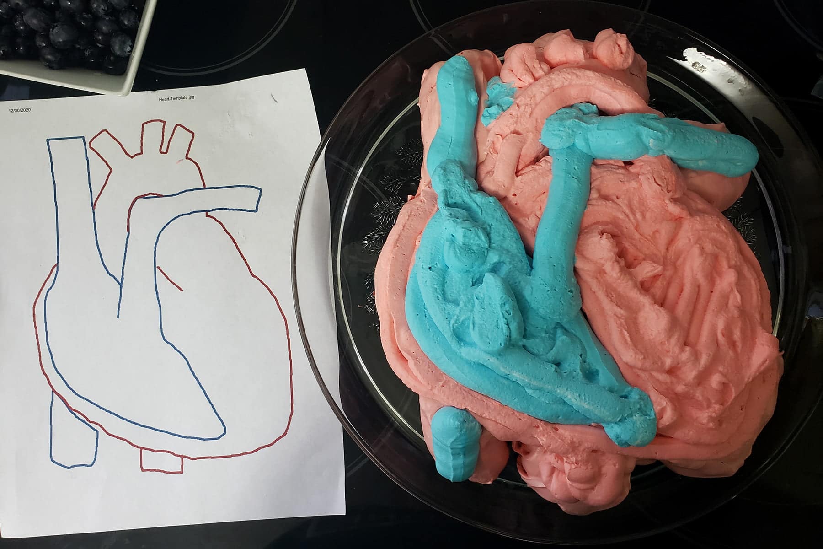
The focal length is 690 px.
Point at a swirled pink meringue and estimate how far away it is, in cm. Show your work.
Location: (622, 280)
Opposite edges: (514, 46), (685, 474)
Size in pixels = sqrt((685 - 514)**2 + (474 - 46)**2) = 461 px
True size ~ 29.0 cm
Depth = focal length * true size / size in pixels = 690 * 29.0 / 461 = 43.4 cm
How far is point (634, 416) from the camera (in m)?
0.412
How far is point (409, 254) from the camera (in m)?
0.456
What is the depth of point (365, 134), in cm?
58.8
